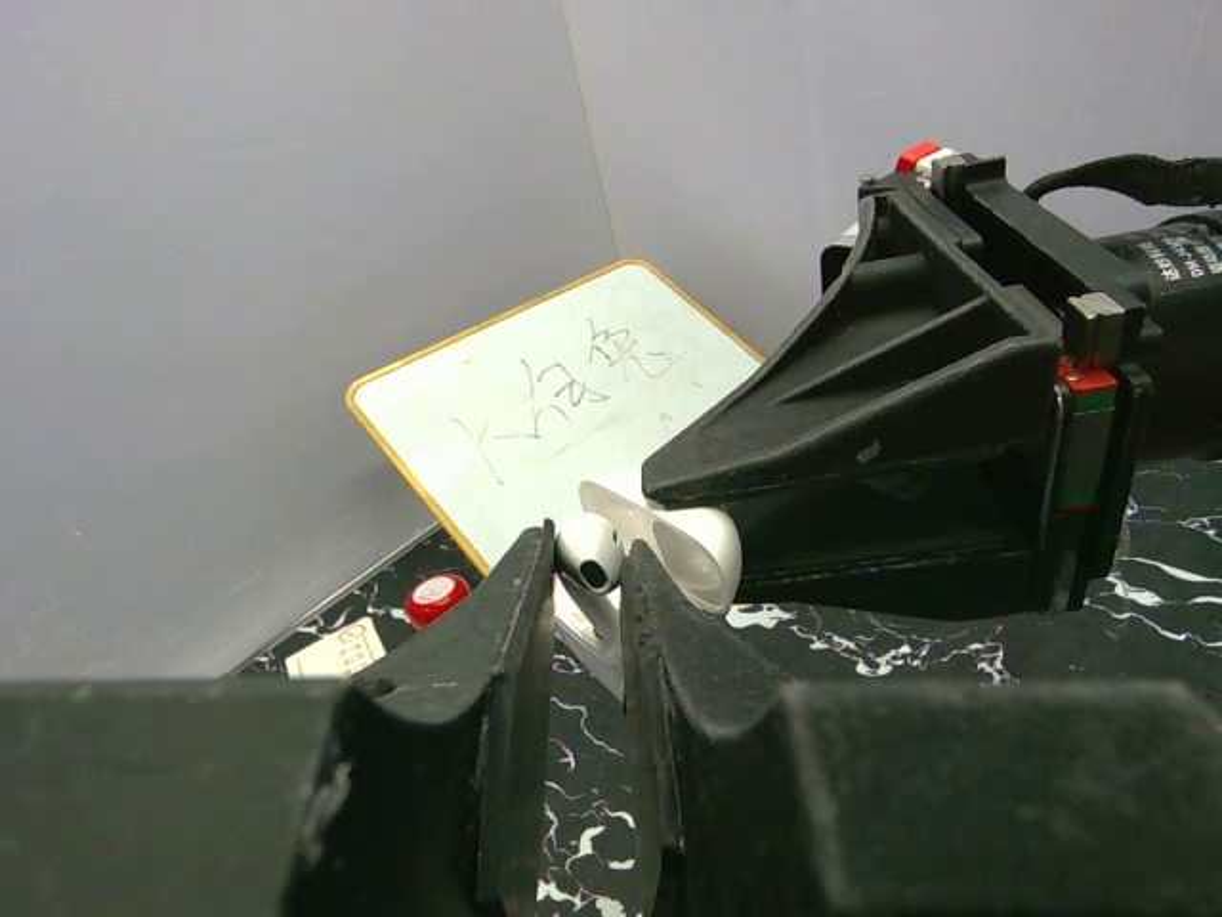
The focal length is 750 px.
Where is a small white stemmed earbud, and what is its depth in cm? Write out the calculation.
Location: (587, 539)
Endpoints: (589, 512), (589, 591)
Apparent size = 591 − 512 = 79 px
True size ≈ 1.5 cm
Distance from the camera = focal length × true size / apparent size = 750 × 1.5 / 79 = 14.2 cm
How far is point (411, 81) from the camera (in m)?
0.58
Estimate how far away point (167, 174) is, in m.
0.47
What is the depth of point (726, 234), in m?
0.67
